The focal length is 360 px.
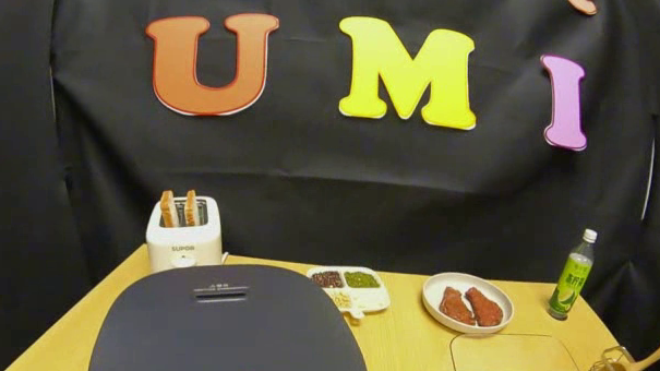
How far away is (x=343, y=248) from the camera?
0.877 meters

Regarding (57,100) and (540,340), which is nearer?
(540,340)

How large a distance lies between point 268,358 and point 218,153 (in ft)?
2.178

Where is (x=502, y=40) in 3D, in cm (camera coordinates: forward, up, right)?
(77.7, 45.1, 48.2)

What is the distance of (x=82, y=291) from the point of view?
769mm

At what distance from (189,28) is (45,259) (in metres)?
0.762

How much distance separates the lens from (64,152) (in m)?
0.701

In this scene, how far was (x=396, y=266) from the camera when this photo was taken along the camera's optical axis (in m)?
0.902

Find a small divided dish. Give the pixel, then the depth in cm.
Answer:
[350, 286], 66.7 cm

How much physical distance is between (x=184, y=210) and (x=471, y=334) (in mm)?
582

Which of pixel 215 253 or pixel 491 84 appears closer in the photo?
pixel 215 253

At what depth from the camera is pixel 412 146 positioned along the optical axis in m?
0.834

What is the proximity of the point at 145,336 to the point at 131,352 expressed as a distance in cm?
2.1

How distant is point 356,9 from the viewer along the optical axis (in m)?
0.755

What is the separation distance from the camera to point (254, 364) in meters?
0.191

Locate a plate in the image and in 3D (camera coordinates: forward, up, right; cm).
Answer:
(468, 304), at (63.9, -26.0, 29.8)

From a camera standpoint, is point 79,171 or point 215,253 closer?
point 215,253

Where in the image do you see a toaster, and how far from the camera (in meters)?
(183, 236), 0.499 meters

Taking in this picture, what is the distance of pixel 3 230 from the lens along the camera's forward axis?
533 mm

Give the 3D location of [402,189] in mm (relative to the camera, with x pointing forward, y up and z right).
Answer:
(846, -7, 178)

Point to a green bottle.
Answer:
(574, 261)
